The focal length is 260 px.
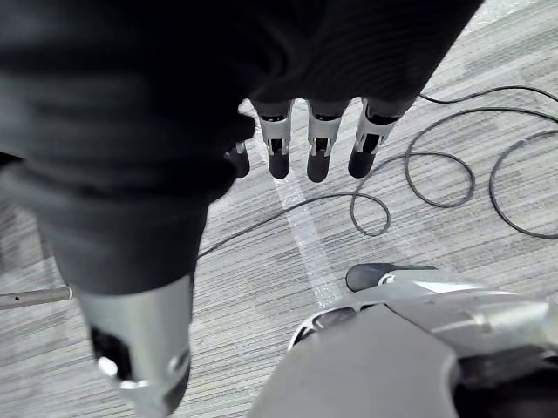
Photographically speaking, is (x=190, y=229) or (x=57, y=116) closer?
(x=57, y=116)

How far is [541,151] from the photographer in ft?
1.650

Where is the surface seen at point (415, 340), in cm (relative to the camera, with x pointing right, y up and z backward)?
(6.2, -5.3, -11.5)

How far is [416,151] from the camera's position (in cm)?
56.9

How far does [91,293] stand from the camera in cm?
6.2

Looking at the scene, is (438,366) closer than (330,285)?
Yes

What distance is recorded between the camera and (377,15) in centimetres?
6.0

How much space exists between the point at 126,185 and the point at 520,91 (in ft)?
2.478

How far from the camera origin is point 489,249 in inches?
19.93

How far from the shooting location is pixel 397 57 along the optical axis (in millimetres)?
72

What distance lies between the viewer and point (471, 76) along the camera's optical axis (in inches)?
21.86

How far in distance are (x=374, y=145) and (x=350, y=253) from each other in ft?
1.528

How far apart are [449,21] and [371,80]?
2.2 cm

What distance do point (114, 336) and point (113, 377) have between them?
0.013 metres

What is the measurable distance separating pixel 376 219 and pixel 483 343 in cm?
49.9

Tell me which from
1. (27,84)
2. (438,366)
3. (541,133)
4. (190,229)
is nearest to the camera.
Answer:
(27,84)

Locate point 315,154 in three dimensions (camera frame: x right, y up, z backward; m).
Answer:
(0.027, 0.041, -0.167)

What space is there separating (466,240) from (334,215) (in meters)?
0.260

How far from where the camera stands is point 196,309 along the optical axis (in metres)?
0.675

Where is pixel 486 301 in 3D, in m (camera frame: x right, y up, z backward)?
(0.108, -0.042, -0.132)

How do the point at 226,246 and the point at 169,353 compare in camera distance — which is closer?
the point at 169,353

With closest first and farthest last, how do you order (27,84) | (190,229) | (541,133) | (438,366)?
1. (27,84)
2. (190,229)
3. (438,366)
4. (541,133)

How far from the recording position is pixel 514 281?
488mm
